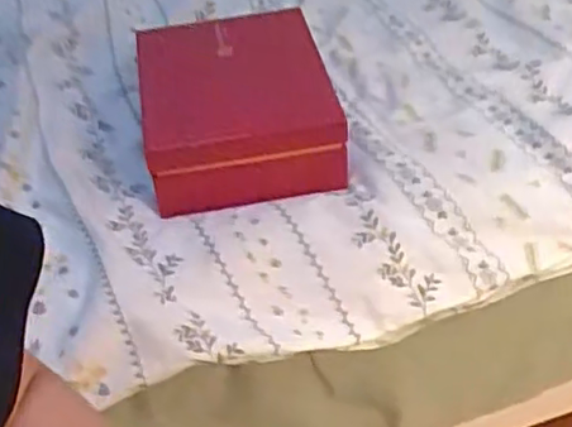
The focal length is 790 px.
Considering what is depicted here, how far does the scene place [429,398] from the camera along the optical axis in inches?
26.87

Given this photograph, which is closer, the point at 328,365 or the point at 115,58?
the point at 328,365

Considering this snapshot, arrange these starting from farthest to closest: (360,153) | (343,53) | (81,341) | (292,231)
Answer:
1. (343,53)
2. (360,153)
3. (292,231)
4. (81,341)

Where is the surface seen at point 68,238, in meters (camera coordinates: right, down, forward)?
(-0.159, 0.018, 0.580)

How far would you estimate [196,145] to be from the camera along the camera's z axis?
59.2 cm

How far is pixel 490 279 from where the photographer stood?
581 millimetres

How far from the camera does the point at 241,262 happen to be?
57.3 centimetres

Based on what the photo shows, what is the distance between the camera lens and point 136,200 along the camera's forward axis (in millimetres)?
626

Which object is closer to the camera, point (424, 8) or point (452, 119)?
point (452, 119)

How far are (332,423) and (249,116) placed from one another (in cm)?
26.5

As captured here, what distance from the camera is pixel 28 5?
85.0cm

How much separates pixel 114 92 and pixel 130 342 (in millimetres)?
305

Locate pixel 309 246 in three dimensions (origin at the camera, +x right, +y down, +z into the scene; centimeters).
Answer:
(1.7, 2.4, 57.6)

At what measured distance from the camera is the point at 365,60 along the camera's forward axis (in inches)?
29.69

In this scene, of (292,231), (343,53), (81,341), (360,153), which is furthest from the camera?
(343,53)

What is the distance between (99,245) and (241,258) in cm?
10.2

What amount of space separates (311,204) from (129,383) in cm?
18.6

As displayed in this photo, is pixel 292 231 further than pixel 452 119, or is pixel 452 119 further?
pixel 452 119

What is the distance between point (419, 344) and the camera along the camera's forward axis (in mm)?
606

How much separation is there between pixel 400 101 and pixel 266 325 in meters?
0.25

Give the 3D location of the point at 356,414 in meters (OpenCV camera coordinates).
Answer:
(0.059, 0.169, 0.664)

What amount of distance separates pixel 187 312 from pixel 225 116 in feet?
0.54

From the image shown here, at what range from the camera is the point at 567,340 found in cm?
71.5
